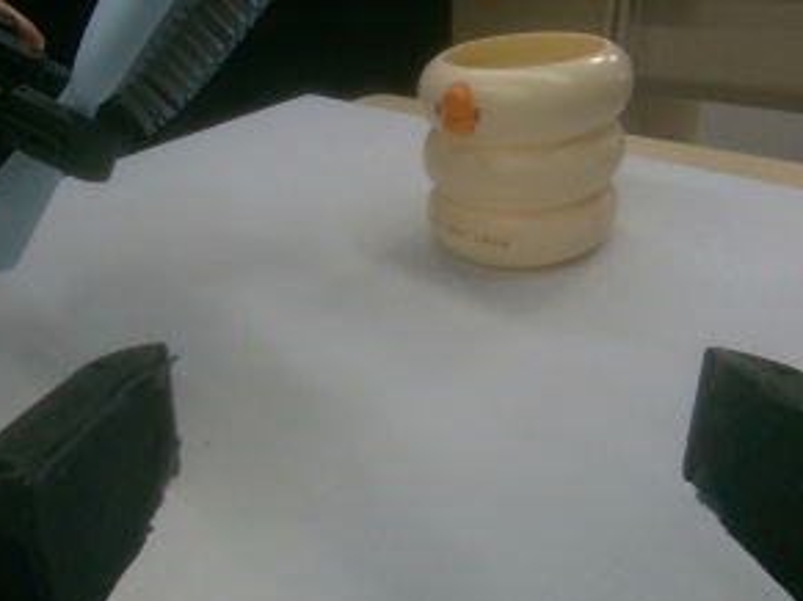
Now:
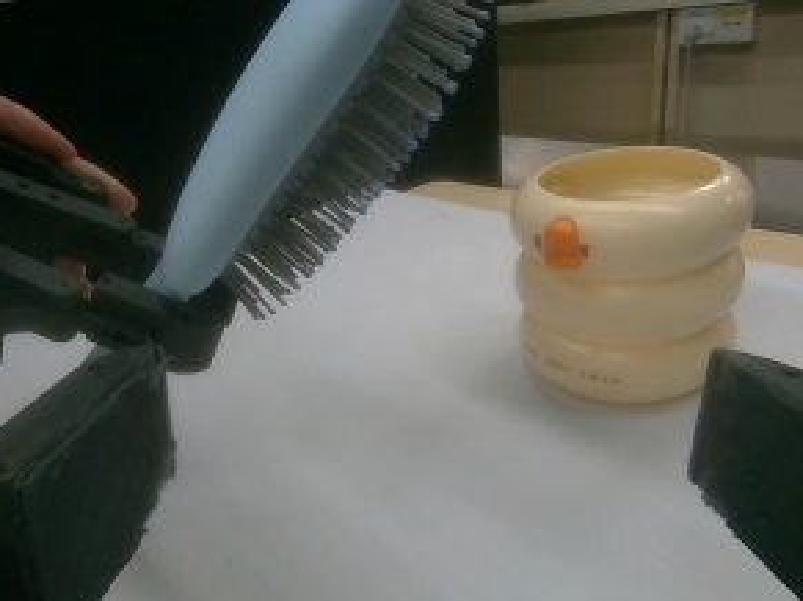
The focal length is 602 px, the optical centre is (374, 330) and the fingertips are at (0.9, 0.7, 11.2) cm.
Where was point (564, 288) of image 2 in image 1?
[462, 157]
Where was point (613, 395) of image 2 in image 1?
[504, 259]
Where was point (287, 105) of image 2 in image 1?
out of view
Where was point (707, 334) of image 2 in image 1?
[589, 204]
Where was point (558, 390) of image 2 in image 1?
[458, 258]
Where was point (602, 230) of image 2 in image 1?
[493, 95]
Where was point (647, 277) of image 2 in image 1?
[534, 143]
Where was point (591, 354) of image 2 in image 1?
[485, 220]
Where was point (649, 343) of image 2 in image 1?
[536, 209]
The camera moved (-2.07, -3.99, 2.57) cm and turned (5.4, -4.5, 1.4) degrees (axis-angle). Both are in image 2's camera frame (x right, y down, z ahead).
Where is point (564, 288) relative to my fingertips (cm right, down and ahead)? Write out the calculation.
In image 1: (462, 157)
Lens distortion: small
Corrected for the turn = (462, 157) rotated by (-5.4, 4.5, -1.4) degrees = (505, 212)
Shift in y = 212 − 288 = -76 px
Pixels from centre = 212 − 330 = -118 px
Depth = (focal length × move down − pixels from centre × move ahead) ÷ shift = (602 × (-3.99) − (-118) × 2.57) ÷ (-76) = (-2401.98 − (-303.26)) ÷ (-76) = -2098.72 ÷ (-76) = 27.6 cm
Right of the camera = (x − centre x) × depth ÷ focal length = (564 − 374) × 27.6 ÷ 602 = 8.7 cm
Down from the camera = (y − centre y) × depth ÷ focal length = (288 − 330) × 27.6 ÷ 602 = -1.9 cm
Offset = (right, down, depth) − fingertips = (8.7, -1.9, 27.6) − (0.9, 0.7, 11.2) = (7.8, -2.6, 16.4) cm
Would closing now pinch that exact spot? no
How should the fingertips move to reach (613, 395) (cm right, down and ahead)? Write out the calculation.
In image 1: (504, 259)
Lens distortion: small
Corrected for the turn = (504, 259) rotated by (-5.4, 4.5, -1.4) degrees = (552, 311)
Shift in y = 311 − 395 = -84 px
Pixels from centre = 311 − 330 = -19 px
Depth = (focal length × move down − pixels from centre × move ahead) ÷ shift = (602 × (-3.99) − (-19) × 2.57) ÷ (-84) = (-2401.98 − (-48.83)) ÷ (-84) = -2353.15 ÷ (-84) = 28.0 cm
Right of the camera = (x − centre x) × depth ÷ focal length = (613 − 374) × 28.0 ÷ 602 = 11.1 cm
Down from the camera = (y − centre y) × depth ÷ focal length = (395 − 330) × 28.0 ÷ 602 = 3.0 cm
Offset = (right, down, depth) − fingertips = (11.1, 3.0, 28.0) − (0.9, 0.7, 11.2) = (10.2, 2.3, 16.8) cm
Would closing now pinch that exact spot? no
